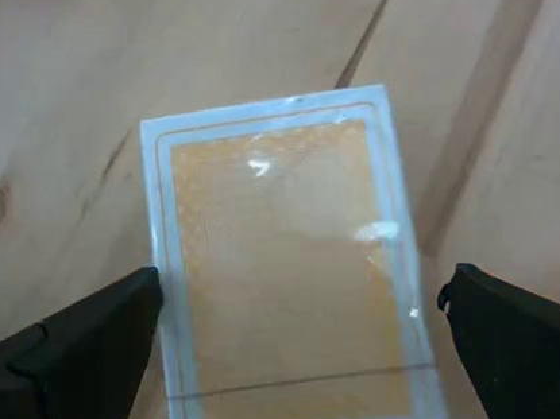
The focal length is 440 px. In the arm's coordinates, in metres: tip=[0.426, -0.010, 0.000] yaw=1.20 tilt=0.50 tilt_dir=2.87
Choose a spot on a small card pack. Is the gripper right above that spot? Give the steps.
Small card pack: pixel (289, 264)
Where the gripper would land: (300, 283)
Gap right in the image ≈ -0.003 m
Gap up in the image ≈ 0.004 m
Image right, in the arm's axes = (cos(yaw), sin(yaw)) = (cos(1.20), sin(1.20)) = (0.362, 0.932)
Image up, in the arm's axes = (-sin(yaw), cos(yaw)) = (-0.932, 0.362)
Move = gap right × image right + gap up × image up = -0.003 × (0.362, 0.932) + 0.004 × (-0.932, 0.362) = (-0.005, -0.001) m
Goal = tip + move = (0.426, -0.010) + (-0.005, -0.001) = (0.421, -0.011) m
Distance to move = √((-0.005)² + (-0.001)²) = 0.005 m
Lined up (within 0.02 m)? 0.005 < 0.02, so yes
